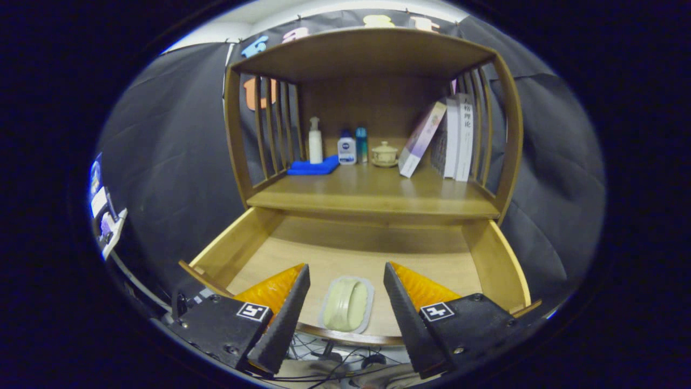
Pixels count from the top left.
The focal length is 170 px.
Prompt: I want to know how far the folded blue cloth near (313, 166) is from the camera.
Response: 50.0 centimetres

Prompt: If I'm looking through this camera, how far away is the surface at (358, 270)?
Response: 29.6 centimetres

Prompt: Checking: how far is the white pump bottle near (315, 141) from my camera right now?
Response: 55.7 centimetres

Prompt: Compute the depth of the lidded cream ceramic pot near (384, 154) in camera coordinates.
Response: 49.4 centimetres

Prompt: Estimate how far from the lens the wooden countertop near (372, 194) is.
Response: 35.3 centimetres

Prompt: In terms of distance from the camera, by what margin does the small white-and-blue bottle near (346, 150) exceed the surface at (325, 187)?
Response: 15.2 centimetres

